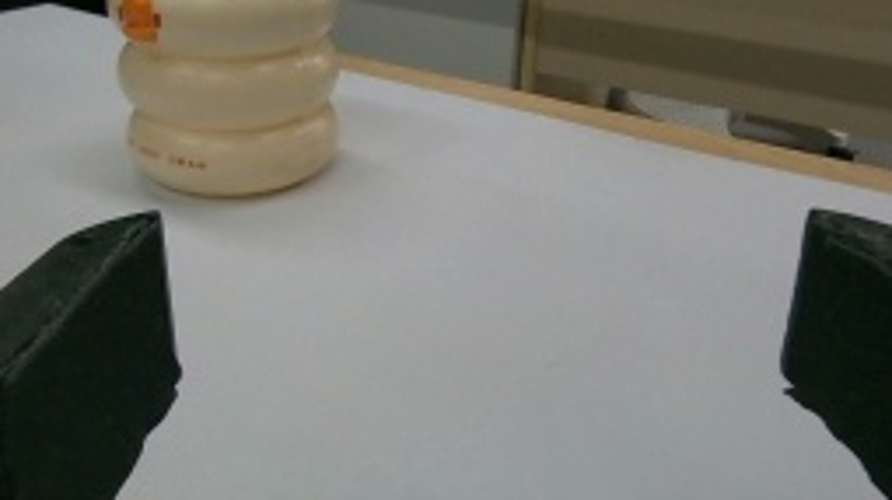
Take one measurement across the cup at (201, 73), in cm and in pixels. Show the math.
Real span ≈ 9.6 cm
Edges: (120, 73), (337, 73)
Span in the image = 337 - 120 = 217 px
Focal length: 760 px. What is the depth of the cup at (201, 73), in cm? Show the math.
Distance = focal length × real span / span in the image = 760 × 9.6 / 217 = 33.6 cm
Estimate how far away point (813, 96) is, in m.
1.32
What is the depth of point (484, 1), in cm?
155.0
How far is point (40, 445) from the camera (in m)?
0.07
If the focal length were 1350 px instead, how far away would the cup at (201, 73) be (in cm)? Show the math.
Distance = focal length × real span / span in the image = 1350 × 9.6 / 217 = 59.7 cm
